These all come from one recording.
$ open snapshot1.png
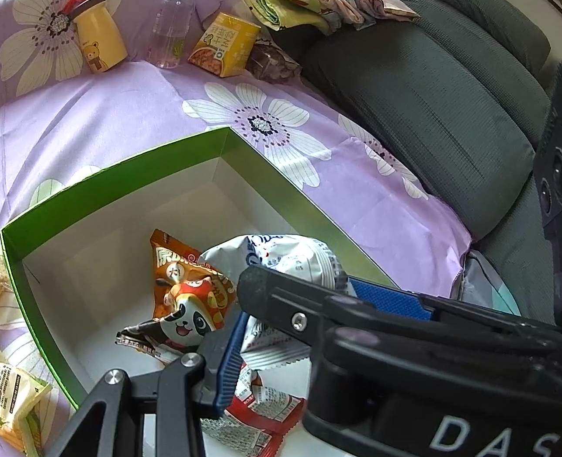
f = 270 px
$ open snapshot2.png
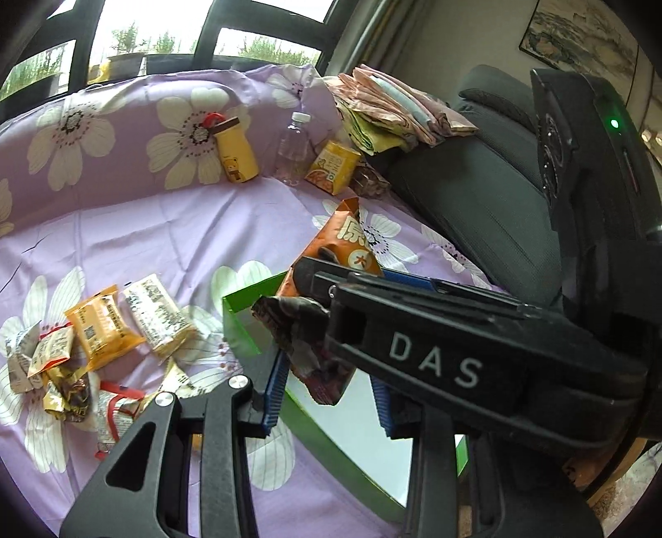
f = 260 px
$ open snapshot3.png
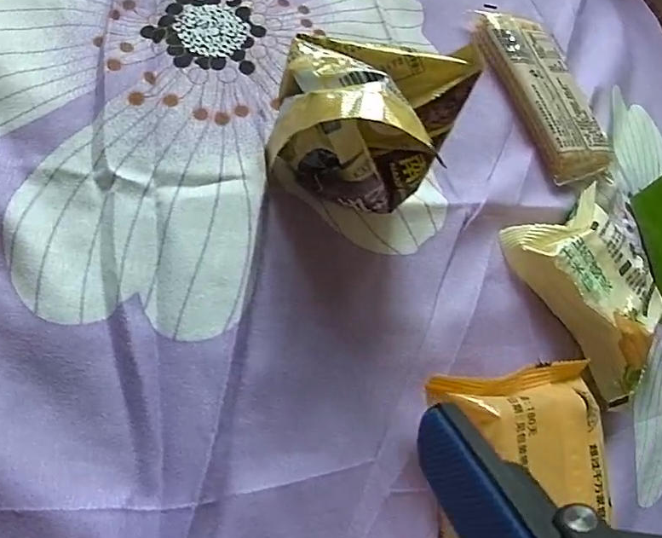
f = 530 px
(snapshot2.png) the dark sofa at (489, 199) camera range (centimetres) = 63.2
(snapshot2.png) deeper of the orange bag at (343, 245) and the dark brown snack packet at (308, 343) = orange bag
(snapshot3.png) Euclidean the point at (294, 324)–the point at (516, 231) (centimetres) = 11.3
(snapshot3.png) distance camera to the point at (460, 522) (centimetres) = 9.5
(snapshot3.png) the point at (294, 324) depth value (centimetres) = 16.7
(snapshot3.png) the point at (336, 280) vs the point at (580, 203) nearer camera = point at (336, 280)
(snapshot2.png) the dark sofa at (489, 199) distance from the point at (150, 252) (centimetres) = 82.3
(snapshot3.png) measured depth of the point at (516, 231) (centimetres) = 22.0
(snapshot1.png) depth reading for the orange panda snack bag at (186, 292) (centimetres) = 14.9
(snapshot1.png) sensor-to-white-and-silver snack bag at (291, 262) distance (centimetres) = 11.1
